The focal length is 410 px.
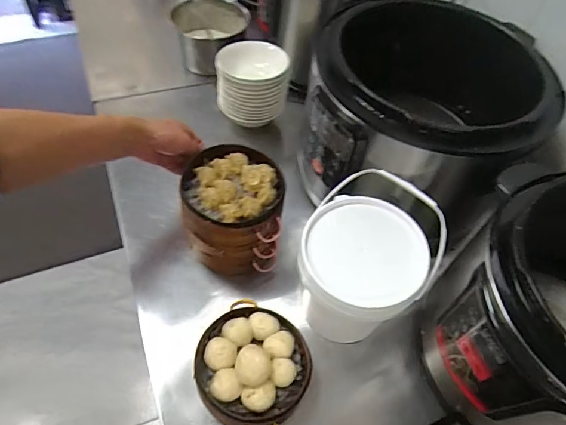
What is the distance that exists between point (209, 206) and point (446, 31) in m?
0.616

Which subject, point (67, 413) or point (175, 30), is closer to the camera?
point (175, 30)

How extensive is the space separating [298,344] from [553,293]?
0.415m

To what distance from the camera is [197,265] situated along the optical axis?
74.3cm

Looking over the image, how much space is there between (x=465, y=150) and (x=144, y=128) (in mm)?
473

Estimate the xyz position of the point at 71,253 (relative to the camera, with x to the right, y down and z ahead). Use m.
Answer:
(-0.782, 0.153, 1.528)

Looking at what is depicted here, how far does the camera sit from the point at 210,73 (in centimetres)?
102.6

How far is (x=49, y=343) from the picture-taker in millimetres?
1425

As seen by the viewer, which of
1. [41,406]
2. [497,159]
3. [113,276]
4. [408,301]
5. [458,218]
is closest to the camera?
[408,301]

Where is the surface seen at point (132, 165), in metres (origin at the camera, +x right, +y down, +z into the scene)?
(-0.293, -0.093, 0.807)

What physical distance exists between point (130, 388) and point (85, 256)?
51.1cm

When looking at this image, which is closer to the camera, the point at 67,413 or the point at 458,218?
the point at 458,218

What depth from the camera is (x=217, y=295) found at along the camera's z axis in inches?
28.41

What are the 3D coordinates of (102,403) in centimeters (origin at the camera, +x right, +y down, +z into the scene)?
(-58.1, 61.6, 133.4)

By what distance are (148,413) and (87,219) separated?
2.257ft

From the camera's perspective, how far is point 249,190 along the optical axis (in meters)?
0.666

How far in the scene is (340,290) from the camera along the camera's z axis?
1.766 feet

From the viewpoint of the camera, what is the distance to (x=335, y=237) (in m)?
0.582

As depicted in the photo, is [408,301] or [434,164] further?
[434,164]

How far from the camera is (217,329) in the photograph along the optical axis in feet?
2.099

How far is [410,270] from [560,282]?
1.006 feet

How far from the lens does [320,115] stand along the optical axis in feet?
2.112

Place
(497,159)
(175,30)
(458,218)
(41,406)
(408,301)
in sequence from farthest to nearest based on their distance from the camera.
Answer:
(41,406)
(175,30)
(458,218)
(497,159)
(408,301)
